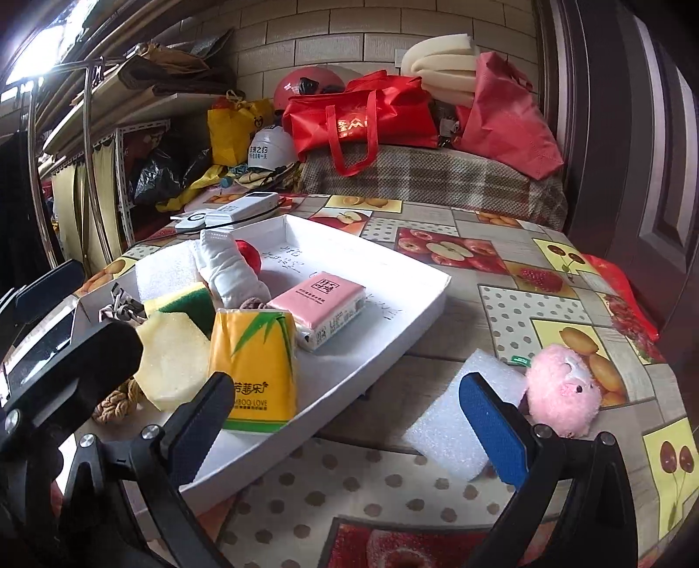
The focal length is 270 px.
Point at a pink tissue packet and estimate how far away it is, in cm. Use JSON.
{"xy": [326, 300], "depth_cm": 21.1}
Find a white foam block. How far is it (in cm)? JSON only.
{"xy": [166, 271], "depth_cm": 20.8}
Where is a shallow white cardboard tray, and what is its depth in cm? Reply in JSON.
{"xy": [406, 292], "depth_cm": 25.4}
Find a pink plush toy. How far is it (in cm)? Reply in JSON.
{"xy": [564, 397], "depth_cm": 12.1}
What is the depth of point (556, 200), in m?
0.499
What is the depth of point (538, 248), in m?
0.387
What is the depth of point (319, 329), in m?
0.194
